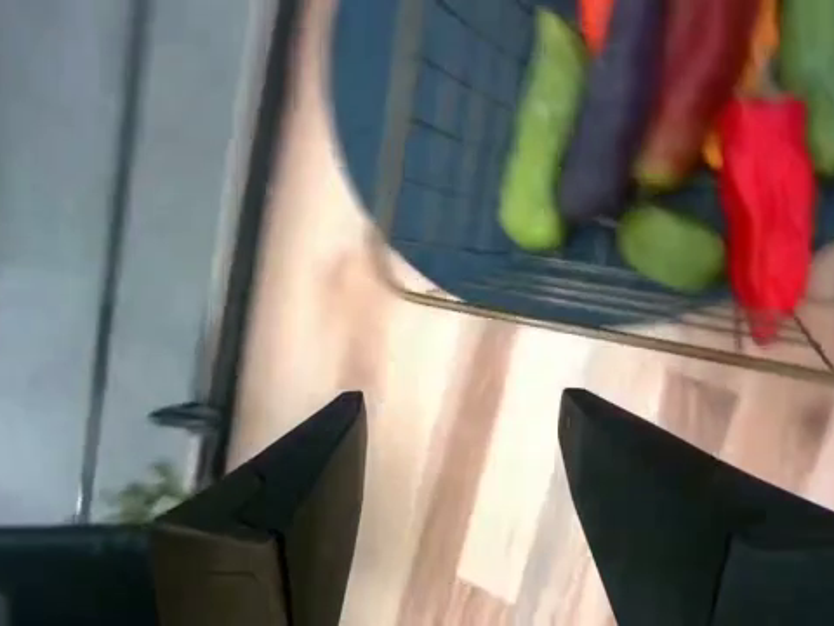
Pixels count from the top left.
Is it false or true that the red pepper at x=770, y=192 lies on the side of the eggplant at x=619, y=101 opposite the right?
false

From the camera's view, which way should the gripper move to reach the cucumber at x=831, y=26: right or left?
right

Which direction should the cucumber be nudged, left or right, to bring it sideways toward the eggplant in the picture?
left

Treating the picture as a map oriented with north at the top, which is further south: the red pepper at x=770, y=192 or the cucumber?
the red pepper

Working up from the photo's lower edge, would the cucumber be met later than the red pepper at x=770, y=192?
yes

